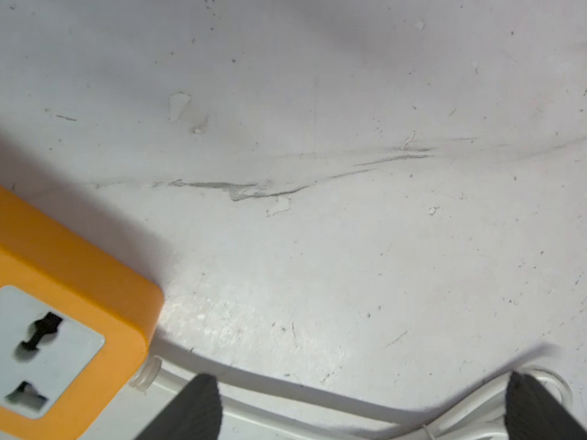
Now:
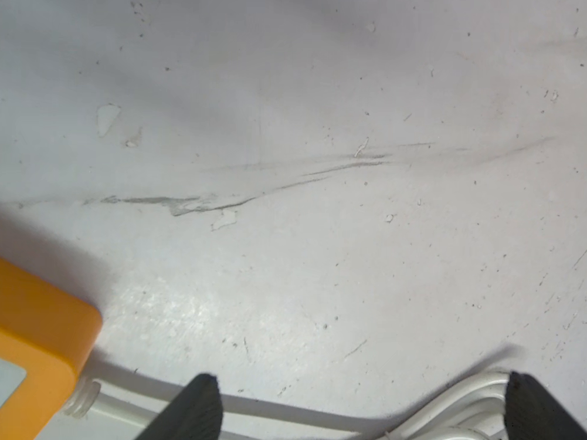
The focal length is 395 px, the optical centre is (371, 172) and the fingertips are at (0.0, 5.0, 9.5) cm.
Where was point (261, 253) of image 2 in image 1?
[311, 241]
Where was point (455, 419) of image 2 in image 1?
[491, 415]
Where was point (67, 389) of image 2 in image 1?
[138, 359]
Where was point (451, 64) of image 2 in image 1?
[495, 62]
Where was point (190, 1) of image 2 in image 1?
out of view
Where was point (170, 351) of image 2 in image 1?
[224, 332]
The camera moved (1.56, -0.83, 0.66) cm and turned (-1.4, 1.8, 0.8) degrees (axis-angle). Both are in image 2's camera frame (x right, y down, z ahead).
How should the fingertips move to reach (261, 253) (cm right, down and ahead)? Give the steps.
Same point in image 1: (311, 241)
Lens distortion: small
Corrected for the turn = (311, 241) rotated by (1.4, -1.8, -0.8) degrees = (299, 232)
Parallax in x = 299 − 261 = 38 px
Pixels from centre = 299 − 371 = -72 px
Depth = (focal length × move right − pixels from centre × move ahead) / parallax = (395 × 1.56 − (-72) × 0.66) / 38 = (616.2 − (-47.52)) / 38 = 663.72 / 38 = 17.5 cm
Right of the camera ≈ -4.9 cm
Down from the camera ≈ 3.4 cm
From the fingertips = (right, down, depth) − fingertips = (-4.9, 3.4, 17.5) − (0.0, 5.0, 9.5) = (-4.9, -1.6, 8.0) cm
Between the fingers? no
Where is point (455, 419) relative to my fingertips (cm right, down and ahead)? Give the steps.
Same point in image 1: (491, 415)
Lens distortion: small
Corrected for the turn = (491, 415) rotated by (1.4, -1.8, -0.8) degrees = (479, 398)
Parallax in x = 479 − 455 = 24 px
Pixels from centre = 479 − 371 = 108 px
Depth = (focal length × move right − pixels from centre × move ahead) / parallax = (395 × 1.56 − 108 × 0.66) / 24 = (616.2 − 71.28) / 24 = 544.92 / 24 = 22.7 cm
Right of the camera ≈ 4.8 cm
Down from the camera ≈ 13.3 cm
From the fingertips = (right, down, depth) − fingertips = (4.8, 13.3, 22.7) − (0.0, 5.0, 9.5) = (4.8, 8.3, 13.2) cm
Between the fingers? no
